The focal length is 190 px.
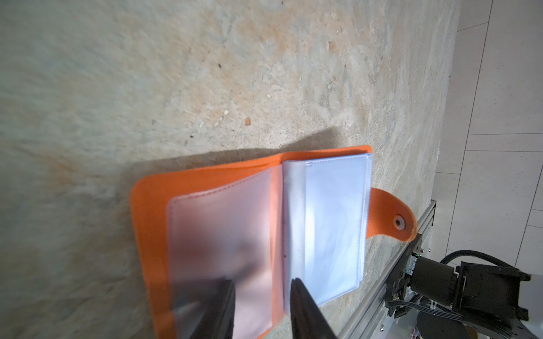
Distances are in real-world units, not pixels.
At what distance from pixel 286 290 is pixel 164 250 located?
8.1 centimetres

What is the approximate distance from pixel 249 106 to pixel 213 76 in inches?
0.82

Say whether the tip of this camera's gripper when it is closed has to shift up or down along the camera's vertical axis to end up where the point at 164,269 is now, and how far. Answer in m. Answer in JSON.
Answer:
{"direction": "up", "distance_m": 0.019}

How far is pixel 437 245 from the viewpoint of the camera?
2.019 ft

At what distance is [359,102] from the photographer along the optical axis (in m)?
0.170

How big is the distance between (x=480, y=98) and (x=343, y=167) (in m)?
0.651

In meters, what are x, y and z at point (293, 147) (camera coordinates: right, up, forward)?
(0.020, 0.019, 0.119)

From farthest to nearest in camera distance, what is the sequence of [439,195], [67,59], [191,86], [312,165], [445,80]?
[439,195] > [445,80] > [312,165] > [191,86] > [67,59]

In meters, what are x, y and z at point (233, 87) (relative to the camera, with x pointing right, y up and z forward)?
(-0.013, 0.040, 0.086)

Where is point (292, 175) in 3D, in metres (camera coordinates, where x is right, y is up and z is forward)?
(0.017, 0.002, 0.108)

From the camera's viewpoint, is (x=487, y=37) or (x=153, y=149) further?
(x=487, y=37)

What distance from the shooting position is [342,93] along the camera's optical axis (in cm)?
15.0

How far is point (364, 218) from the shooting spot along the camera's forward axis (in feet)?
0.448

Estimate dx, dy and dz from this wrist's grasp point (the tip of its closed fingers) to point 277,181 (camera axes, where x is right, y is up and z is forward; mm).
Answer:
(10, 50, 12)

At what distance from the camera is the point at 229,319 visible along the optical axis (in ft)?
0.263

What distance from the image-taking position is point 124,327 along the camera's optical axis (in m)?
0.070

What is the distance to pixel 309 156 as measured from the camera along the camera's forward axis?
11.5 cm

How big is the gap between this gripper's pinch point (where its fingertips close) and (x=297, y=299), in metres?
0.023

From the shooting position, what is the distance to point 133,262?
6.9 centimetres

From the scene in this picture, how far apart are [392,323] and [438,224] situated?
0.406 metres

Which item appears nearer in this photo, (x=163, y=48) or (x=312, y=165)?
(x=163, y=48)

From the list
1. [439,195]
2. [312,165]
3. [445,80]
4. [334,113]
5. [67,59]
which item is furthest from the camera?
[439,195]

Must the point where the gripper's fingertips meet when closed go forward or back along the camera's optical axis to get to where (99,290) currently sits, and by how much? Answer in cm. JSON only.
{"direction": "back", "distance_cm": 3.1}

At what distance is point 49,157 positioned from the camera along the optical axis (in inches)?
2.06

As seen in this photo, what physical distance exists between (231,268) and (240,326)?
0.110 feet

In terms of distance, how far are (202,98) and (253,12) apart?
0.158 feet
